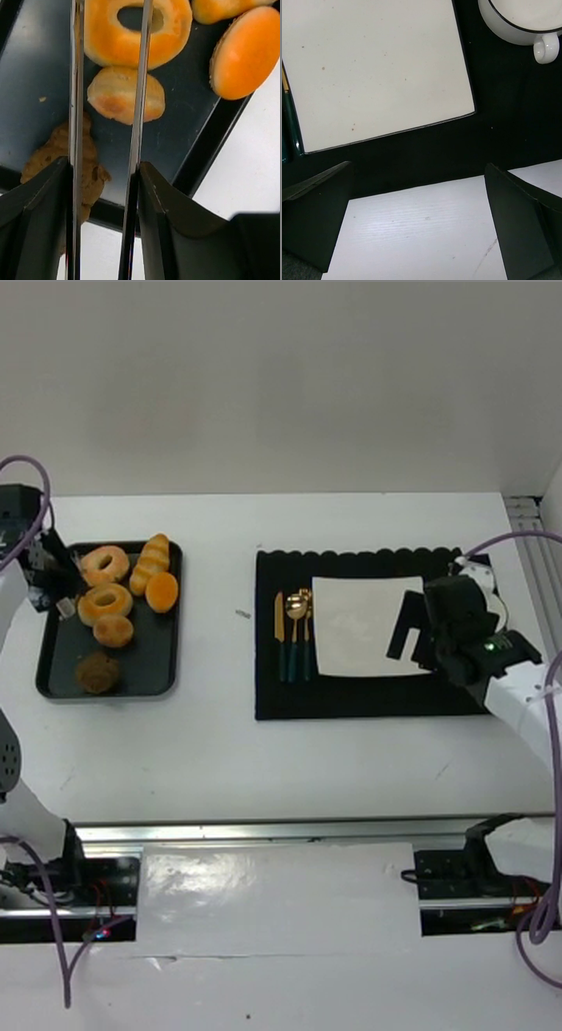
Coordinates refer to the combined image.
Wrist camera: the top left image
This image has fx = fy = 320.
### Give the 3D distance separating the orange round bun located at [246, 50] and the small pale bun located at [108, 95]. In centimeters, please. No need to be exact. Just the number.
12

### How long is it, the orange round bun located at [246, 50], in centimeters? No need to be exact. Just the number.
8

